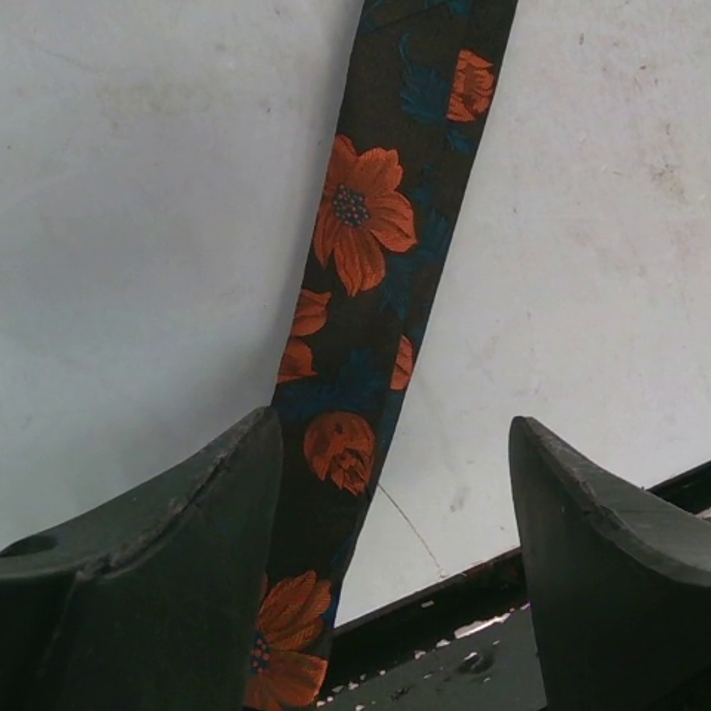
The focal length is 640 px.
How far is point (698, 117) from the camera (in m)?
0.231
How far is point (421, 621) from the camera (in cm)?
20.8
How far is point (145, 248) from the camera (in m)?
0.179
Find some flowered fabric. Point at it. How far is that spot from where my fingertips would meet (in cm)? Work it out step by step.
Where the fingertips would meet: at (387, 432), depth ≈ 14.9 cm
Flowered fabric: at (431, 43), depth ≈ 19.1 cm
Ahead = object depth - fingertip depth = 19.1 - 14.9 = 4.2 cm
Right of the fingertips ≈ 1.2 cm
Down from the fingertips ≈ -11.2 cm
Total distance = sqrt(ahead^2 + right^2 + down^2) = sqrt(4.2^2 + 1.2^2 + (-11.2)^2) = 12.0 cm
